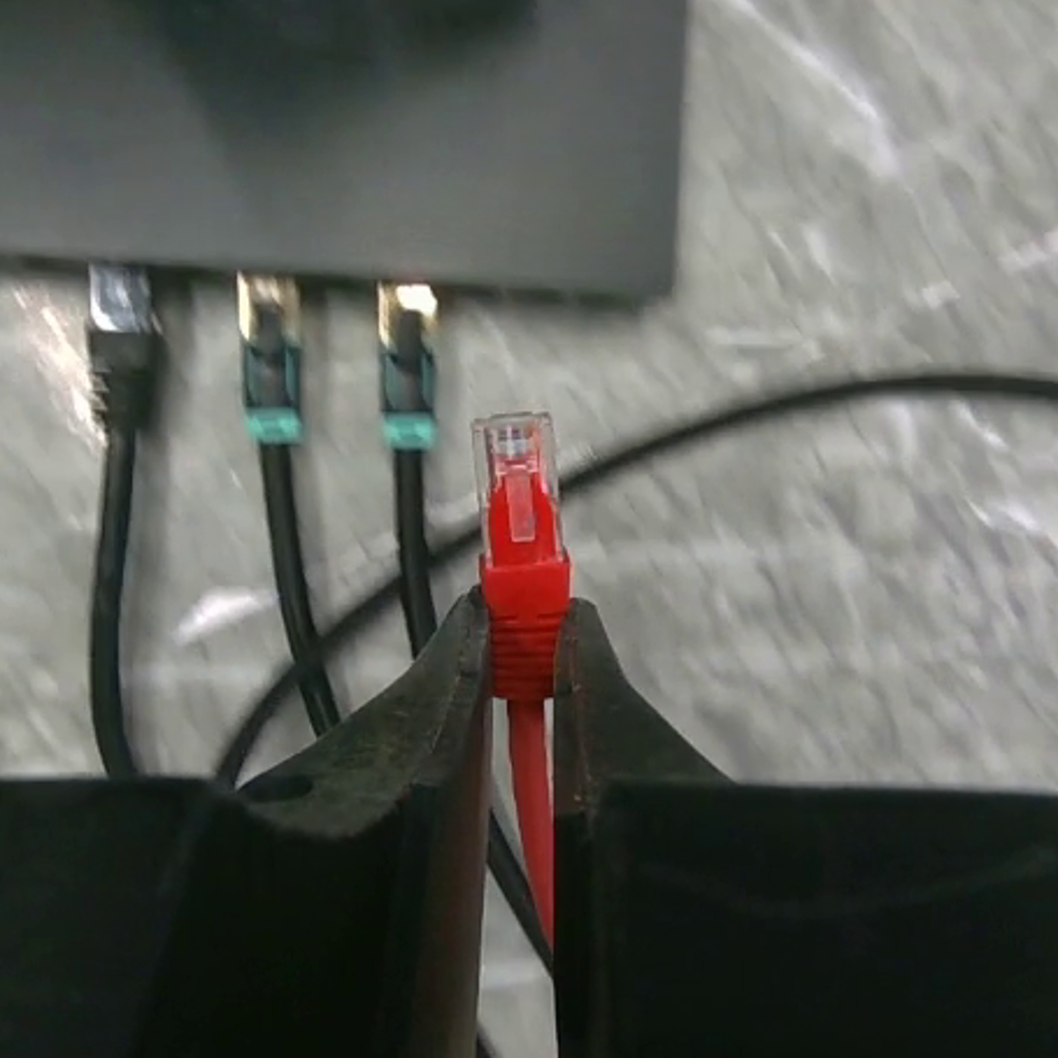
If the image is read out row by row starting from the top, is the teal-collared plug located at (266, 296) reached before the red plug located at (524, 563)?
Yes.

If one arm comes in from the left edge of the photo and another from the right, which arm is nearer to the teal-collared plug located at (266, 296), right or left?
Left.

